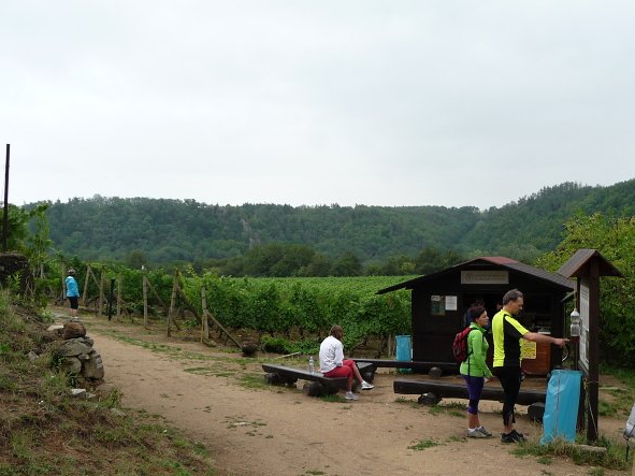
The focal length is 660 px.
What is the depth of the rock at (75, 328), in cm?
896.9
